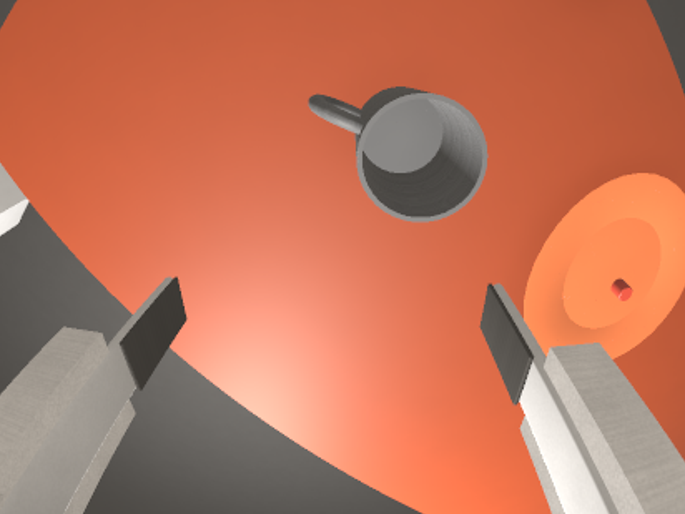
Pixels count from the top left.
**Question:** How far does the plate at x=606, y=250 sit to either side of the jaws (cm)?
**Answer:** Right: 26.7 cm

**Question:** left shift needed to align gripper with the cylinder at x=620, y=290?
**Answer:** No

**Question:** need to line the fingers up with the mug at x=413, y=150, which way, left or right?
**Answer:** Right

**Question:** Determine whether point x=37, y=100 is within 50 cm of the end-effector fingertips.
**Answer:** Yes

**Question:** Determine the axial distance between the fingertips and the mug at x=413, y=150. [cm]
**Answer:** Roughly 20.4 cm

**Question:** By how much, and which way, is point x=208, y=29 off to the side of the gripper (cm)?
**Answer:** Left: 11.3 cm

